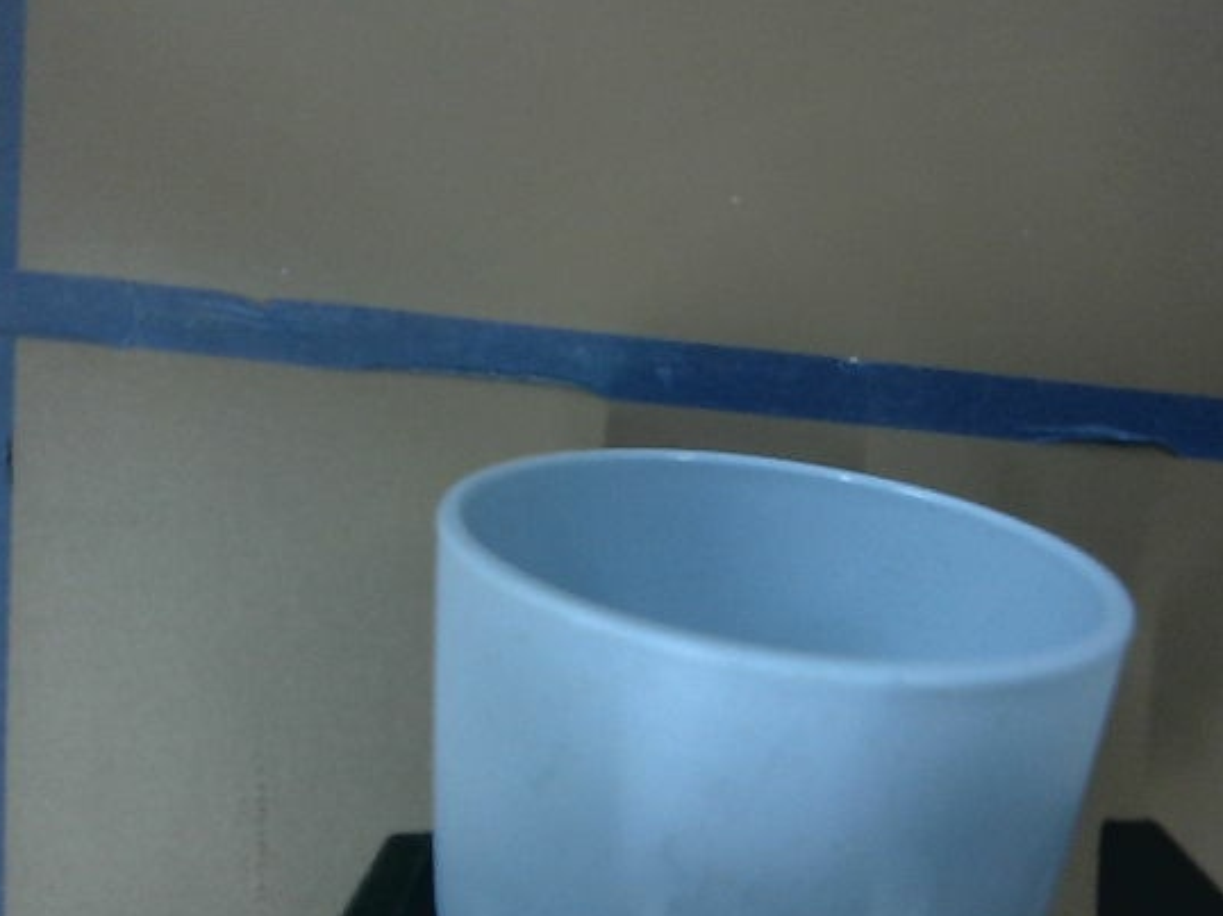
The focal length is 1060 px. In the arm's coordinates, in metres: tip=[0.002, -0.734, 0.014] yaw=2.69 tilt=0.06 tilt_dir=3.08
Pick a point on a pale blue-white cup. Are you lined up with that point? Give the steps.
Pale blue-white cup: at (769, 714)
Spot straight below the gripper: (756, 818)
Offset right in the picture ≈ -0.006 m
Offset up in the picture ≈ 0.039 m
Picture right, in the arm's axes = (cos(yaw), sin(yaw)) = (cos(2.69), sin(2.69)) = (-0.900, 0.436)
Picture up, in the arm's axes = (-sin(yaw), cos(yaw)) = (-0.436, -0.900)
Move = offset right × picture right + offset up × picture up = -0.006 × (-0.900, 0.436) + 0.039 × (-0.436, -0.900) = (-0.012, -0.038) m
Target = tip + move = (0.002, -0.734) + (-0.012, -0.038) = (-0.010, -0.772) m
Length of the move = √((-0.012)² + (-0.038)²) = 0.040 m
Lined up (within 0.02 m)? 0.040 ≥ 0.02, so no
